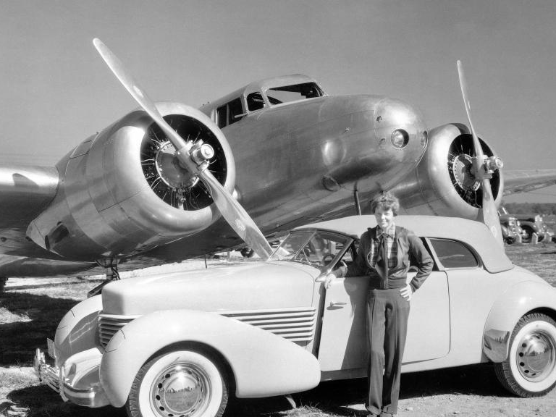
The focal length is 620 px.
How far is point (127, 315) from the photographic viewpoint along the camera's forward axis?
172 inches

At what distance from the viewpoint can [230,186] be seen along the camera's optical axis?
750 cm

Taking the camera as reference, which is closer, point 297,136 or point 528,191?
point 297,136

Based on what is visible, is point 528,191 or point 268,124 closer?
point 268,124

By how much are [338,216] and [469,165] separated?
239cm

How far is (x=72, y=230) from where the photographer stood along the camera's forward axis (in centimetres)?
760

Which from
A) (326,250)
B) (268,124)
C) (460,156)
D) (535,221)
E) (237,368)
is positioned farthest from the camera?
(535,221)

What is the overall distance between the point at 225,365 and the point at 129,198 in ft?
10.3

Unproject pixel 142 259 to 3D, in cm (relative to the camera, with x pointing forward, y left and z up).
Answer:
(942, 204, -77)

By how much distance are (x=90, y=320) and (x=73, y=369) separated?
0.75 meters

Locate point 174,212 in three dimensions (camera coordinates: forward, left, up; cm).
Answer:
(704, 116, -4)

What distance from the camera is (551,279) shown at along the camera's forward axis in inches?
634

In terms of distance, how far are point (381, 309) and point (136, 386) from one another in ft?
5.91

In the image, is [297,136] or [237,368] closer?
[237,368]

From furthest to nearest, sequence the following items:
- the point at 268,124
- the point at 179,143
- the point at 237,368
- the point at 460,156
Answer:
the point at 460,156
the point at 268,124
the point at 179,143
the point at 237,368

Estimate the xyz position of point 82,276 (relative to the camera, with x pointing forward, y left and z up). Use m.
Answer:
(18.08, 5.65, -1.97)

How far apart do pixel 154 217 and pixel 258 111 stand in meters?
2.50

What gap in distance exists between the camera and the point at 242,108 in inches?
349

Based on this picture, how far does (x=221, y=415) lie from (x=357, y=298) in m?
1.32

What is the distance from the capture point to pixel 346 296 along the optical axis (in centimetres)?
471

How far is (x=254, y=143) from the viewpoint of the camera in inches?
331

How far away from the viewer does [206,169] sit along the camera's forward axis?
7.25m

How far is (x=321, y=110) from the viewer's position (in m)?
7.95
